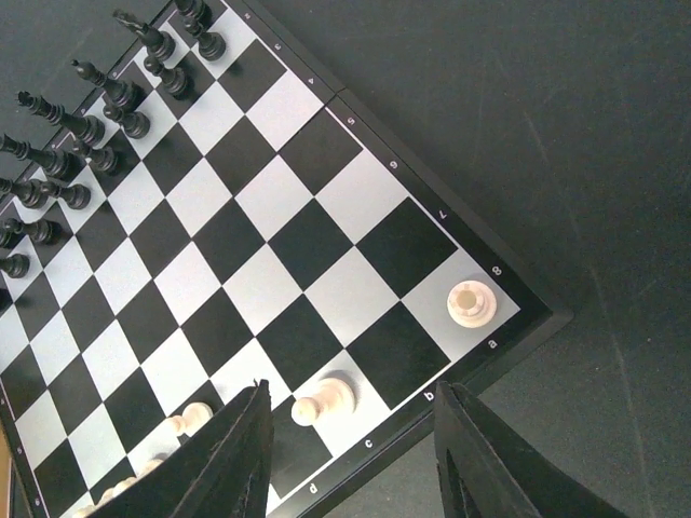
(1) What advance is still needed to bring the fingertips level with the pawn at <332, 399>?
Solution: 6 cm along the approach axis.
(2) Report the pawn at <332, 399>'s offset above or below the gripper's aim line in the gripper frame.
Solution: Move the gripper 5 cm down.
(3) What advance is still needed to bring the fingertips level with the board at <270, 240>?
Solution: 11 cm along the approach axis.
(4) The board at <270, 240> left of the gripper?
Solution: yes
